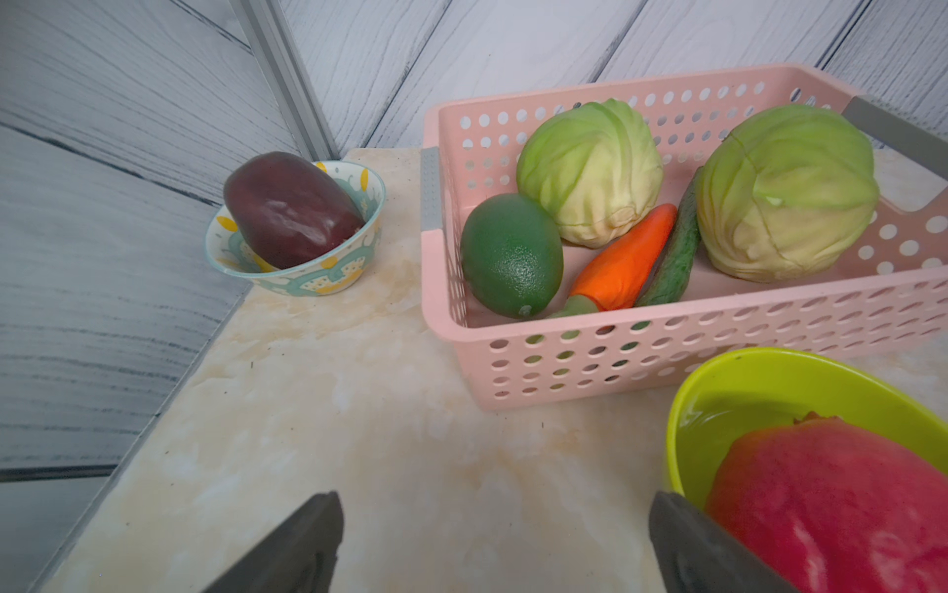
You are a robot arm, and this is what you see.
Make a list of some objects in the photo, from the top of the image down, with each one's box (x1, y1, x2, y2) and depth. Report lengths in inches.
pink plastic basket: [421, 65, 948, 410]; 5.3 in
green cabbage: [516, 99, 664, 248]; 7.7 in
green cabbage: [696, 105, 879, 282]; 6.8 in
purple eggplant: [224, 152, 364, 269]; 7.8 in
patterned bowl: [205, 161, 386, 296]; 8.3 in
green cucumber: [634, 168, 702, 307]; 8.2 in
green avocado: [461, 193, 563, 319]; 7.2 in
orange carrot: [570, 204, 677, 311]; 7.8 in

